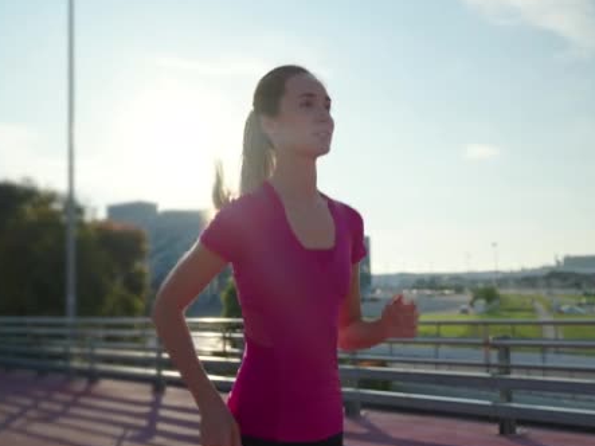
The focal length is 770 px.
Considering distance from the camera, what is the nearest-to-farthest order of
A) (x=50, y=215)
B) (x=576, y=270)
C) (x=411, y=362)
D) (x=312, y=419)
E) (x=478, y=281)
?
(x=312, y=419)
(x=411, y=362)
(x=576, y=270)
(x=478, y=281)
(x=50, y=215)

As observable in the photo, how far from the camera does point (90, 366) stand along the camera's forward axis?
52.6 feet

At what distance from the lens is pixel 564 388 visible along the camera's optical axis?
307 inches

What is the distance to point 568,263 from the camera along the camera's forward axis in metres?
14.5

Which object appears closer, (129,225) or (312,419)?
(312,419)

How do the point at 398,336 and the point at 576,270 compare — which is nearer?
the point at 398,336

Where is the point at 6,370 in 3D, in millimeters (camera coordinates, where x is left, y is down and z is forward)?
(7235, 3654, 19548)

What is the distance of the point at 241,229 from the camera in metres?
1.78

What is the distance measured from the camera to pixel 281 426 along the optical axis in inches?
67.9

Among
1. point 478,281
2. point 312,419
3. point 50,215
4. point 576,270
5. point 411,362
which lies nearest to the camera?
point 312,419

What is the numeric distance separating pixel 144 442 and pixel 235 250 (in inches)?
315

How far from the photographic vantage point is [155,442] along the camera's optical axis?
9158 millimetres

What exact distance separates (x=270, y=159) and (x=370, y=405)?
31.2 feet

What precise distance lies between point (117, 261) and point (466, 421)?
2715cm

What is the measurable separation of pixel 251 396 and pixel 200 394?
134 millimetres

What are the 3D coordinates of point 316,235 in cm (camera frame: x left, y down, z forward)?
(-5, 3, 189)

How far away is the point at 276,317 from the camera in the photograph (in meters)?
1.75

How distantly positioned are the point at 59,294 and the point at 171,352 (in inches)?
1186

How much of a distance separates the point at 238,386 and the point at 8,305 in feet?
102

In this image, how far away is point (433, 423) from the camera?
948cm

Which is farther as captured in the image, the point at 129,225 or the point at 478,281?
the point at 129,225

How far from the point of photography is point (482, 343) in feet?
28.8

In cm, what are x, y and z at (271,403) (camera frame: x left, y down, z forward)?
(6, 40, 174)
